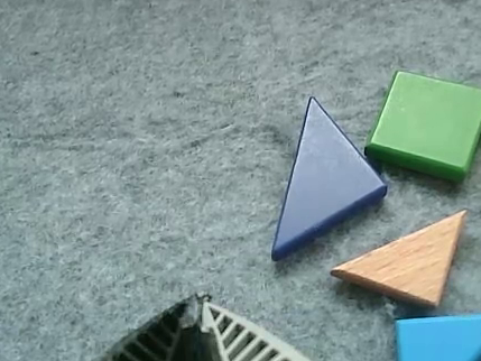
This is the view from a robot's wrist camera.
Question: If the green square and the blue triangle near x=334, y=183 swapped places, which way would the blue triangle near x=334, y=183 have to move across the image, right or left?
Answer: right

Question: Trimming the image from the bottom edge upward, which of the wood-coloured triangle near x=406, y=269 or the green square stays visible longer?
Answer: the green square

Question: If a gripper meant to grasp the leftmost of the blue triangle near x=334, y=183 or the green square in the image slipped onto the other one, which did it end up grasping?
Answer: the green square

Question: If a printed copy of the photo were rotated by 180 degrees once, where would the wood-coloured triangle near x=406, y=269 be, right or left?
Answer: left

